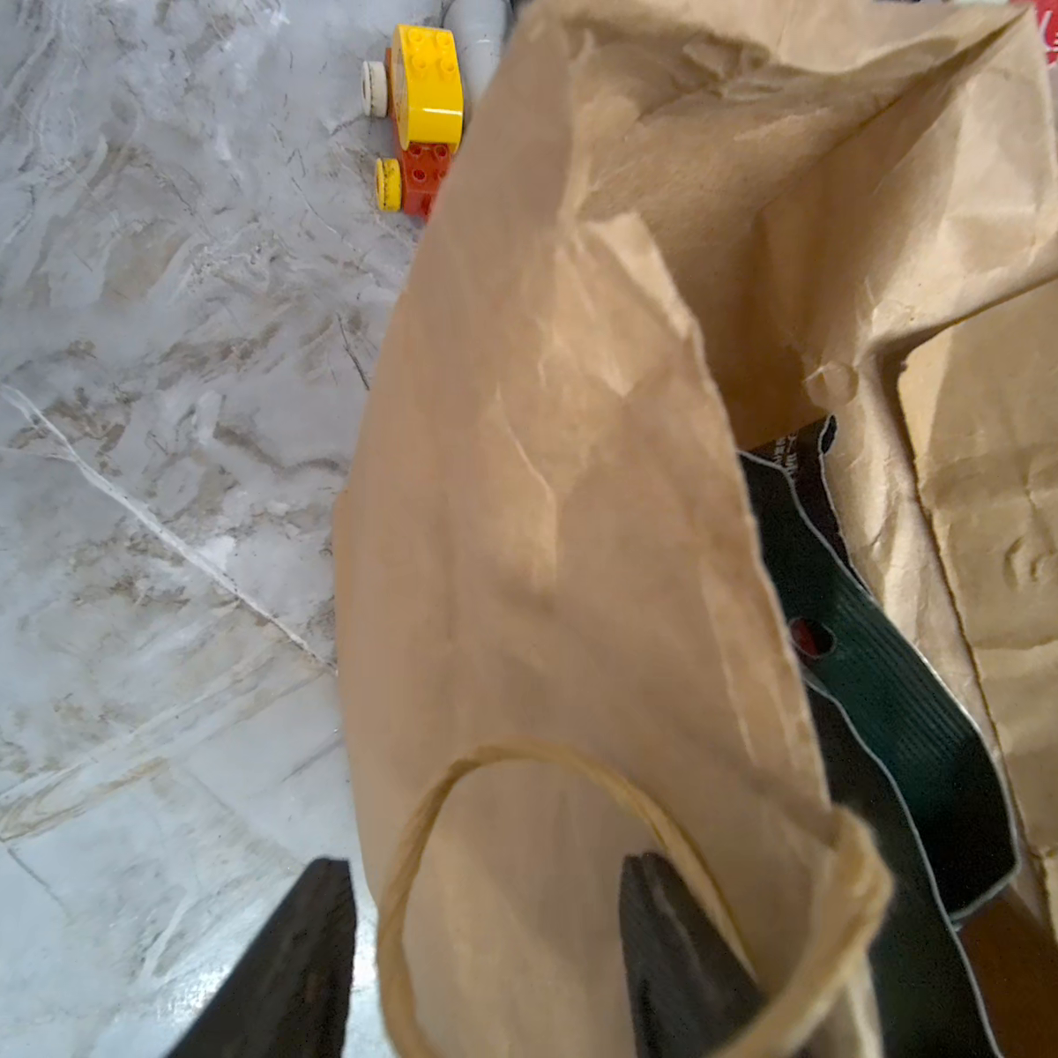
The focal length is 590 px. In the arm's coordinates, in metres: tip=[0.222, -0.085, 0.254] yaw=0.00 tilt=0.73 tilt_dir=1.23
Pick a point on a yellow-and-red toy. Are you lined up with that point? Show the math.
Yellow-and-red toy: pixel (411, 85)
Spot straight below the gripper: (367, 746)
Error right in the picture: about 0.004 m
Error up in the picture: about 0.331 m
Picture right, in the arm's axes = (cos(yaw), sin(yaw)) = (cos(0.00), sin(0.00)) = (1.000, 0.000)
Picture up, in the arm's axes = (-sin(yaw), cos(yaw)) = (0.000, 1.000)
Move = error right * picture right + error up * picture up = 0.004 * (1.000, 0.000) + 0.331 * (0.000, 1.000) = (0.004, 0.331) m
Target = tip + move = (0.222, -0.085) + (0.004, 0.331) = (0.226, 0.246) m
Distance to move = sqrt(0.004^2 + 0.331^2) = 0.331 m
Lined up (within 0.02 m)? 0.331 >= 0.02, so no
